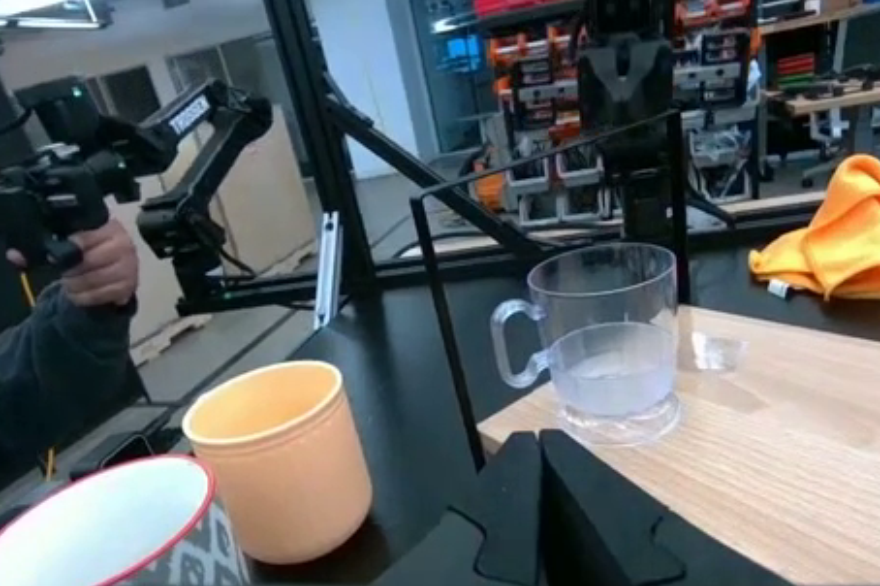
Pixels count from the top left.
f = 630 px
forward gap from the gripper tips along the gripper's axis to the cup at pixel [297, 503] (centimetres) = 18.0
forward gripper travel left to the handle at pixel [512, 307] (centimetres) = 20.1
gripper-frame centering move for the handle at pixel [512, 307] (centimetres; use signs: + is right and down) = [0.8, 3.5]
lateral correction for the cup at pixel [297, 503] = left
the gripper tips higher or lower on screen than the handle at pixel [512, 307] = lower
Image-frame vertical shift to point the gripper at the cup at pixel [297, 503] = down
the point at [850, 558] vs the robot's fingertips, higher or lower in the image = lower
